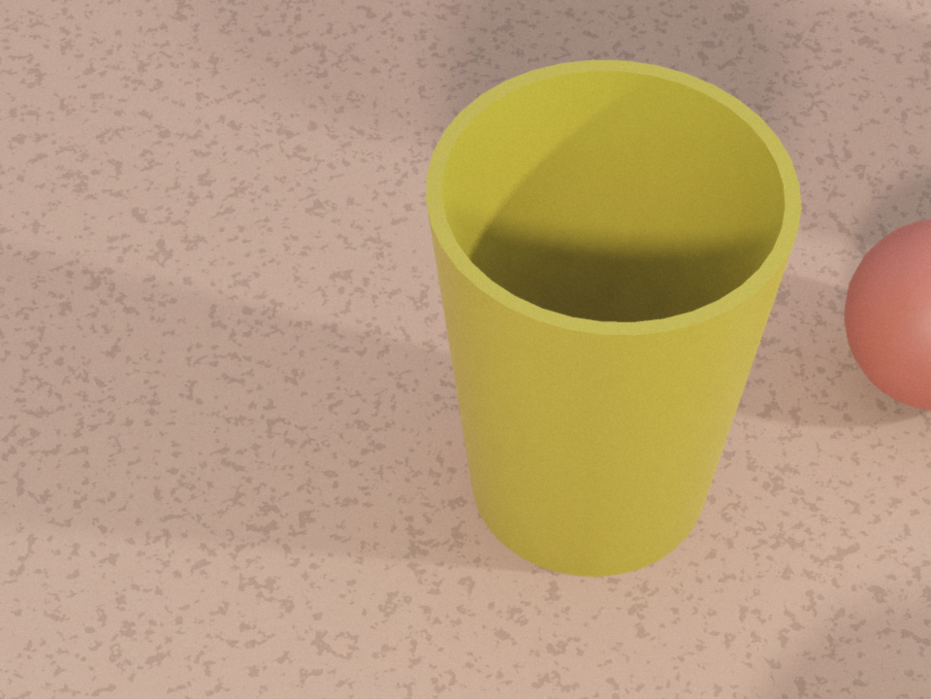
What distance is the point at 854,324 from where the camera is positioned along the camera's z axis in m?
0.613

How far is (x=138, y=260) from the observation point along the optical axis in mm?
651

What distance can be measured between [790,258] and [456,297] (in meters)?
0.133

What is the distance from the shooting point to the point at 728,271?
58.2 centimetres

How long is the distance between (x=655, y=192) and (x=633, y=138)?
0.53 inches

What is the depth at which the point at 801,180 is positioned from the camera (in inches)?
26.43

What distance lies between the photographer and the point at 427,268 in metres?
0.652

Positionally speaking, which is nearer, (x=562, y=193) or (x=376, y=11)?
(x=562, y=193)

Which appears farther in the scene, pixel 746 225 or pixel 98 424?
pixel 98 424

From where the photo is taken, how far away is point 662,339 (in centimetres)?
52.8

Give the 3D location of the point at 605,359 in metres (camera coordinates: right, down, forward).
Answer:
(0.025, 0.002, 0.532)

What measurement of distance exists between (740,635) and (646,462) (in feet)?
0.160

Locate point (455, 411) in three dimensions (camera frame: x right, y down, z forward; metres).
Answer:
(-0.002, 0.013, 0.626)

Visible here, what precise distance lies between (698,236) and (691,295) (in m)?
0.015

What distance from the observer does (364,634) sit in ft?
1.932

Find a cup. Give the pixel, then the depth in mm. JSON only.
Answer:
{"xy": [606, 243], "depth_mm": 598}

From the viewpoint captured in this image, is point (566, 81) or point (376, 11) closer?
point (566, 81)

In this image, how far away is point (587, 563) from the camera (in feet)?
1.951
